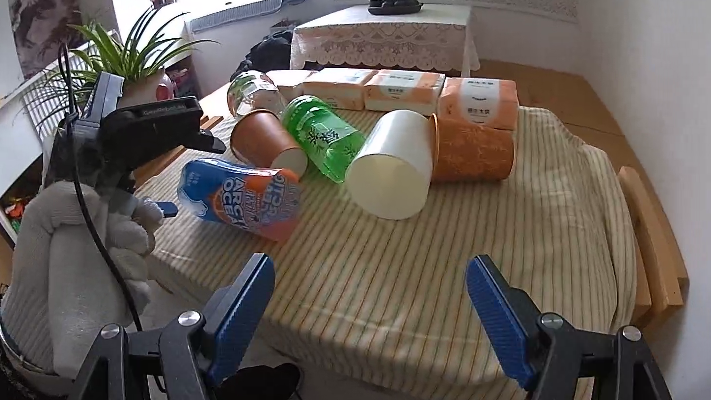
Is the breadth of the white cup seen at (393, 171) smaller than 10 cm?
Yep

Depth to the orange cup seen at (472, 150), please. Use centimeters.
I'd estimate 28.1 cm.

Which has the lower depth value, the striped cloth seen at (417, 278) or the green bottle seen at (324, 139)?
Looks like the striped cloth.

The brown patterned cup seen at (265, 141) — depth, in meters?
Maybe 0.311 m.

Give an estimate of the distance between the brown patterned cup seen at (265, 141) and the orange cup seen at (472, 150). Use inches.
Somewhere around 8.4 in.

